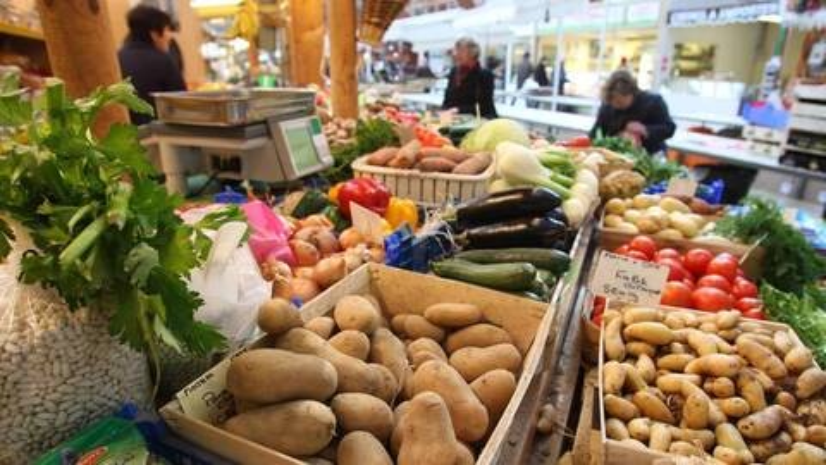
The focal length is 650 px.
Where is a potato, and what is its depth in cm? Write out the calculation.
Pixel: (343, 365)
Opposite edges: (284, 333), (394, 395)
Size in pixels = √((394 - 284)² + (395 - 333)²) = 126 px
Actual size ≈ 13.6 cm
Depth = focal length × actual size / size in pixels = 650 × 13.6 / 126 = 70.2 cm
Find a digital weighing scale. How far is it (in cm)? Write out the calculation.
Pixel: (238, 136)
Opposite edges: (152, 136), (326, 138)
Size in pixels = √((326 - 152)² + (138 - 136)²) = 174 px
Actual size ≈ 37.3 cm
Depth = focal length × actual size / size in pixels = 650 × 37.3 / 174 = 139.3 cm
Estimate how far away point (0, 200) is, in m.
0.565
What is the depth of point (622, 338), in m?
0.921
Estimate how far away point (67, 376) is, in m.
0.582
